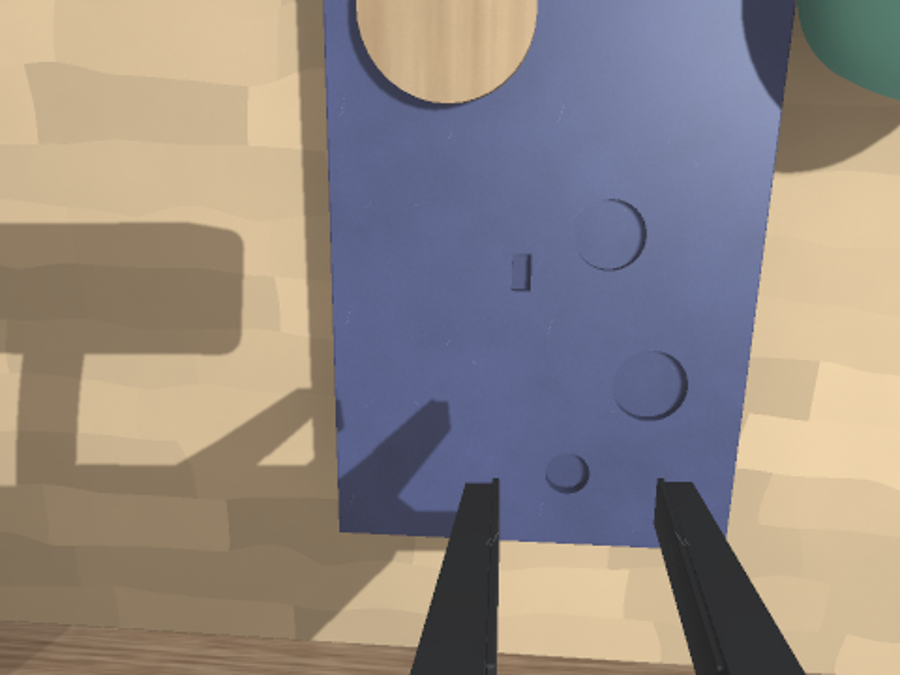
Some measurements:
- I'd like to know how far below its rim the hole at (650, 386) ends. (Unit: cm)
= 0.4
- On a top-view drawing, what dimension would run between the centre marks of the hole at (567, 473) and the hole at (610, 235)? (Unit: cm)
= 7.6
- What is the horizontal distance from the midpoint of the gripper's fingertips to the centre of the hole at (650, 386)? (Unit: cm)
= 3.5
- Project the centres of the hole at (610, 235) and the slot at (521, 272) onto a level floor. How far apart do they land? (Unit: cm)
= 2.8
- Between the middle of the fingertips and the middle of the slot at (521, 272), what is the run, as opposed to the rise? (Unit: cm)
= 1.8
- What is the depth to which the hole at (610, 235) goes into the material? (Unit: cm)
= 0.3
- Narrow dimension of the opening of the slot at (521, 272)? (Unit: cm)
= 0.6
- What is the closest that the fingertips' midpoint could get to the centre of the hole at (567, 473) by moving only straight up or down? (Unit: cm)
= 5.0
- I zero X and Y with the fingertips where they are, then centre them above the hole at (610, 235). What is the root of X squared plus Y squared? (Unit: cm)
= 3.1
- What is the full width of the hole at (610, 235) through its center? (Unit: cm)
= 2.1
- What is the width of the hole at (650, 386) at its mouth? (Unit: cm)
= 2.3
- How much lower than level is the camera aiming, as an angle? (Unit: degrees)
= 73
